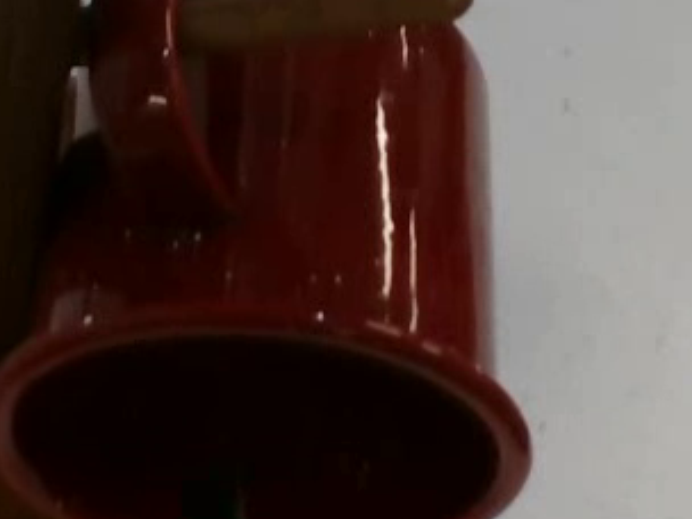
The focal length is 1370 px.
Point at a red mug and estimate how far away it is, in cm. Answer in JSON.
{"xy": [262, 294], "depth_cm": 21.6}
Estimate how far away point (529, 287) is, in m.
0.38
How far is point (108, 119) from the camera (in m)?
0.21
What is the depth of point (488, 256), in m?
0.26
